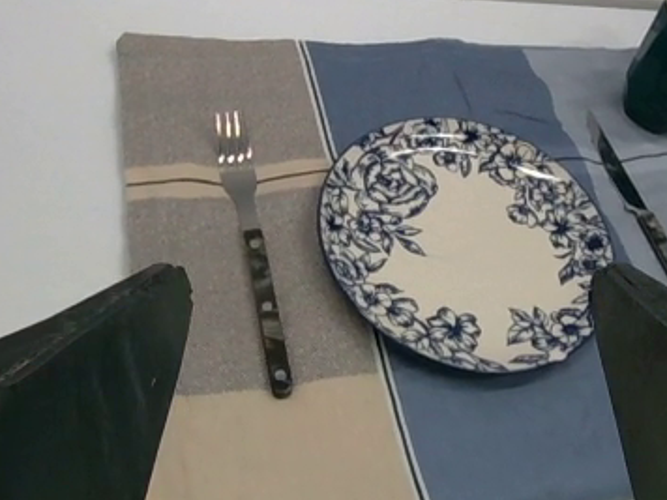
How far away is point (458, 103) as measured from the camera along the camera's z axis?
0.594 m

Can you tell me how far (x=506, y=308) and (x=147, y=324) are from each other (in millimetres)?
388

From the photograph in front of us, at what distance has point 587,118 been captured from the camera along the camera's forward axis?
0.611 m

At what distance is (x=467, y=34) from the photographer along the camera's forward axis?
2.164 ft

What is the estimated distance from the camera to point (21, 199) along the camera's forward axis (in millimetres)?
492

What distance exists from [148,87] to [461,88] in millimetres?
250

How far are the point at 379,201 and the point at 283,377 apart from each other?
0.150 meters

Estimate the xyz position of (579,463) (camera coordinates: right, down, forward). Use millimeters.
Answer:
(150, 129, 439)

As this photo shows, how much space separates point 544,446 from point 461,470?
2.20 inches

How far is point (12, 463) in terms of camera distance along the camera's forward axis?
0.307 ft

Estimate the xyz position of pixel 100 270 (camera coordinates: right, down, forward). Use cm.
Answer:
(-14.2, 1.2, 47.1)

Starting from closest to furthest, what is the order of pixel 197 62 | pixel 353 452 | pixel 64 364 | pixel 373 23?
pixel 64 364, pixel 353 452, pixel 197 62, pixel 373 23

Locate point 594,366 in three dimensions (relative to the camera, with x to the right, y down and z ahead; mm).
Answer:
(174, 77, 478)

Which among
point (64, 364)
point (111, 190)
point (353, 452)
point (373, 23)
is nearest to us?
point (64, 364)

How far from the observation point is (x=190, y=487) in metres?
0.405

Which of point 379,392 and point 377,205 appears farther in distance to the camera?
point 377,205

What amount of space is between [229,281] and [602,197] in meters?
0.297

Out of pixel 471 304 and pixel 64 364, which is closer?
pixel 64 364

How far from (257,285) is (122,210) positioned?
0.345 ft

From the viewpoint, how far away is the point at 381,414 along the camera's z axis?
17.33 inches

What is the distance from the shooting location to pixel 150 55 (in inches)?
22.71

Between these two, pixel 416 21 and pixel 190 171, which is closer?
pixel 190 171

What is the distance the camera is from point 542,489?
42.7 cm
